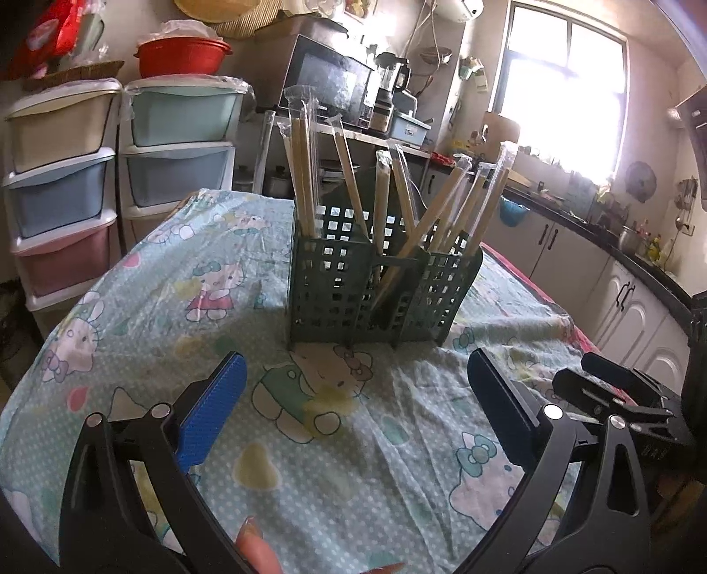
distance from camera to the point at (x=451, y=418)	0.20 m
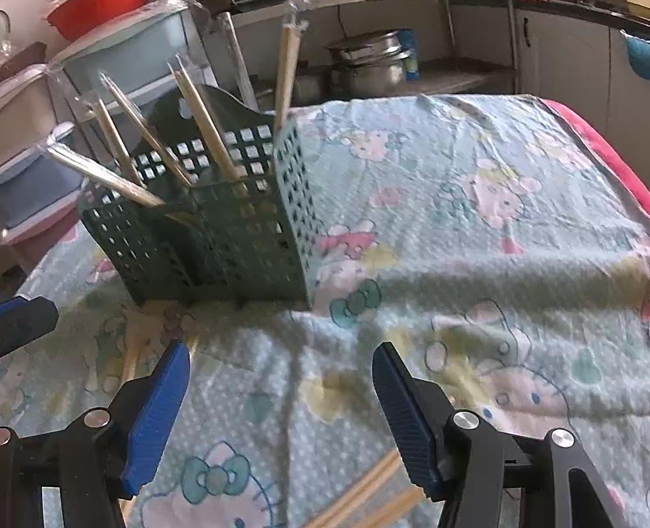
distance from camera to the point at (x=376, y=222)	0.32 m
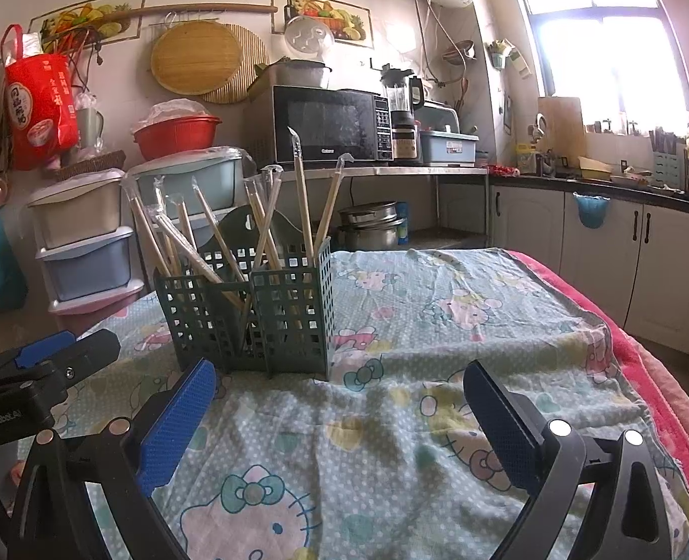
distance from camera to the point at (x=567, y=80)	1.29 m
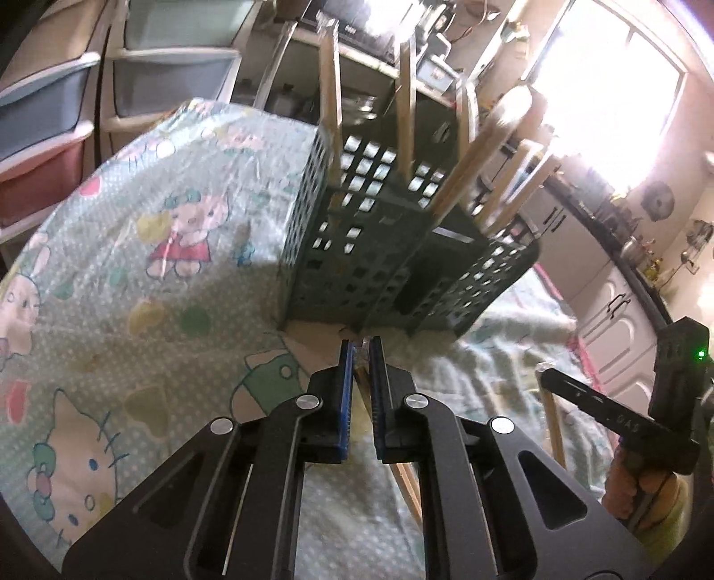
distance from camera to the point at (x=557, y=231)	1.18 m
